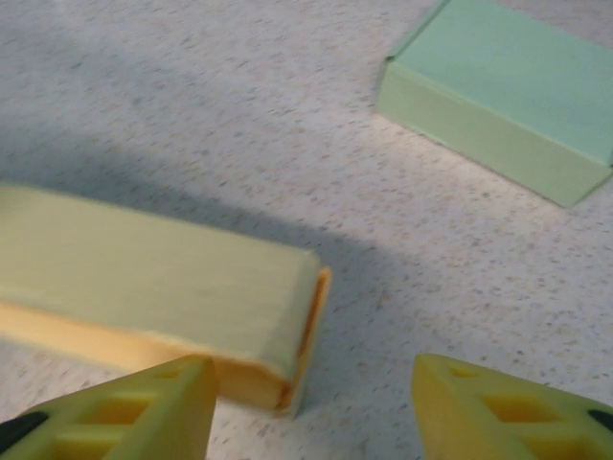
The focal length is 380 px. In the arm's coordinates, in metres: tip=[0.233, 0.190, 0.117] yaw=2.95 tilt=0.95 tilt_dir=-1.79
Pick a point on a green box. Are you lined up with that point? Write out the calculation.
Green box: at (494, 83)
Spot straight below the gripper: (305, 404)
Gap right in the image: about 0.119 m
Gap up in the image: about 0.180 m
Image right, in the arm's axes = (cos(yaw), sin(yaw)) = (cos(2.95), sin(2.95)) = (-0.982, 0.190)
Image up, in the arm's axes = (-sin(yaw), cos(yaw)) = (-0.190, -0.982)
Move = gap right * image right + gap up * image up = 0.119 * (-0.982, 0.190) + 0.180 * (-0.190, -0.982) = (-0.151, -0.154) m
New position = tip + move = (0.233, 0.190) + (-0.151, -0.154) = (0.082, 0.036) m
Distance to move = sqrt((-0.151)^2 + (-0.154)^2) = 0.216 m
Lined up (within 0.02 m)? 0.216 >= 0.02, so no
